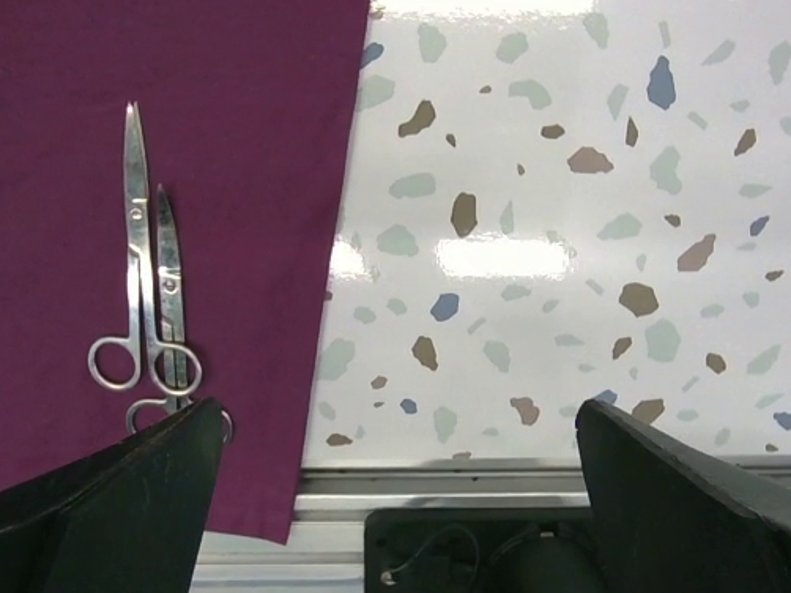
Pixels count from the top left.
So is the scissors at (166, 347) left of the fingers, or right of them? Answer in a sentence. The scissors at (166, 347) lies to the gripper's left.
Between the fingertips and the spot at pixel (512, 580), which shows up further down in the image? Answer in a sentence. In the image, the spot at pixel (512, 580) appears further down.
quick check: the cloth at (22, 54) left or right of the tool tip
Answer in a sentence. Measured against the claw, the cloth at (22, 54) lies left.
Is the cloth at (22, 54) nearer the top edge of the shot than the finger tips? Yes.
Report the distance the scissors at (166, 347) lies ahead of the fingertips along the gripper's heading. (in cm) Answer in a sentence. The approach depth from the fingertips to the scissors at (166, 347) is about 10.8 cm.
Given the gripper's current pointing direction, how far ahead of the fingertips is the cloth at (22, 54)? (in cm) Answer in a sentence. Only counting the approach direction, the cloth at (22, 54) is forward of the fingertip plane by 17.3 cm.
